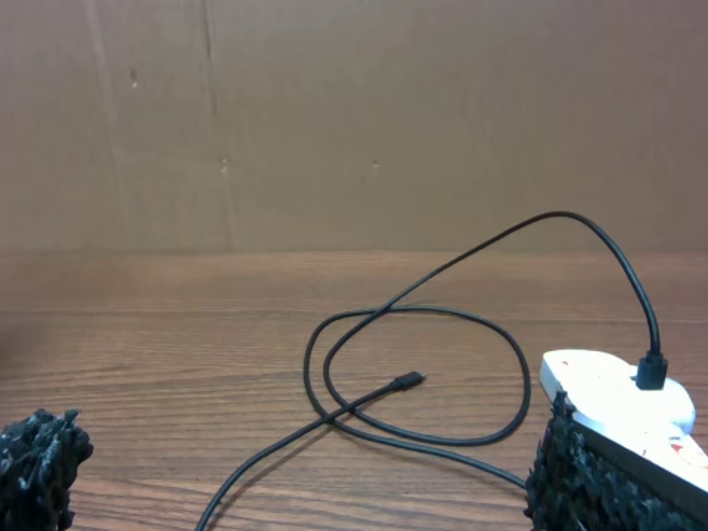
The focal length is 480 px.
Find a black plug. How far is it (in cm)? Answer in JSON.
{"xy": [654, 363], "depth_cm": 28.0}
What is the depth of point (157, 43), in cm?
56.0
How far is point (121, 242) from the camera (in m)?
0.671
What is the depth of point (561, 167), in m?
0.567
